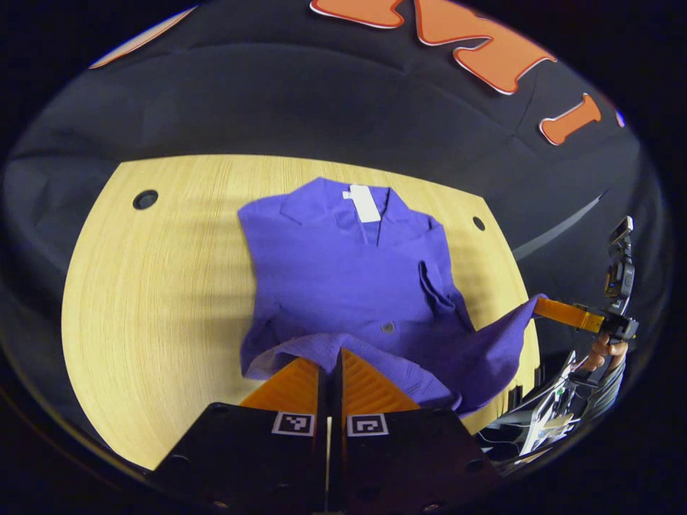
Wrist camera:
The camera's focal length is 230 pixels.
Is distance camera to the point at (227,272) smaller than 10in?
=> No.
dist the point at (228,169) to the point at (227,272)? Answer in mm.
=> 273
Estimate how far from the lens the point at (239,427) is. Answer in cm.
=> 5.3
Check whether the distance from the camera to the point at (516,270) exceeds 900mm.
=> No.
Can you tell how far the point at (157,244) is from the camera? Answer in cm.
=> 30.8
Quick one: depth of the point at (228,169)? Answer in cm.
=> 42.3
